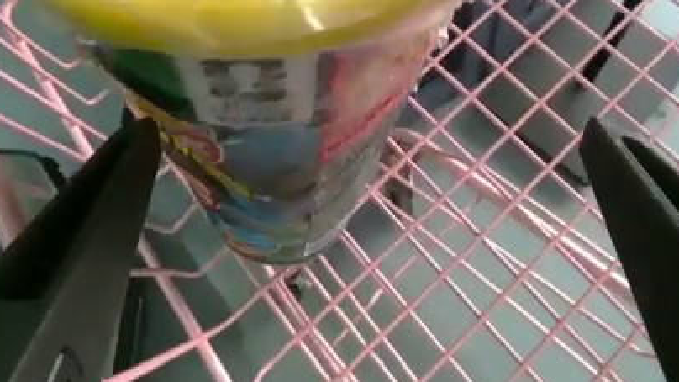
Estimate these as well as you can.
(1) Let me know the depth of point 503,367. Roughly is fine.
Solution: 77 centimeters
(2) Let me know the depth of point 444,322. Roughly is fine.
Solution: 78 centimeters
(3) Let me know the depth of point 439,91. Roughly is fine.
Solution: 83 centimeters
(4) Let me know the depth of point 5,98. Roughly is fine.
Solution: 98 centimeters
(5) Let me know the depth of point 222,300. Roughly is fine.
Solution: 84 centimeters
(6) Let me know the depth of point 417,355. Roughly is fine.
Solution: 76 centimeters
